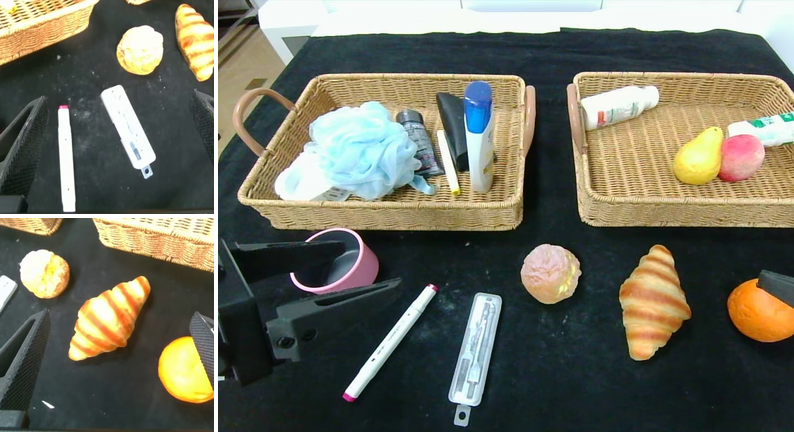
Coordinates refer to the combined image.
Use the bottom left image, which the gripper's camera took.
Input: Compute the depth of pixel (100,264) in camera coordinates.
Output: Roughly 32.4 cm.
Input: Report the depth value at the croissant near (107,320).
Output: Roughly 24.8 cm.
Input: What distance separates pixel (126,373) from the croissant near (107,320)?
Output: Roughly 8.2 cm.
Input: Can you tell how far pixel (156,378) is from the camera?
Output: Roughly 25.8 cm.
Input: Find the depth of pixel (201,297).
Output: Roughly 26.7 cm.
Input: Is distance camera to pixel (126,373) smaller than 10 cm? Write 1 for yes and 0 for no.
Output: 0
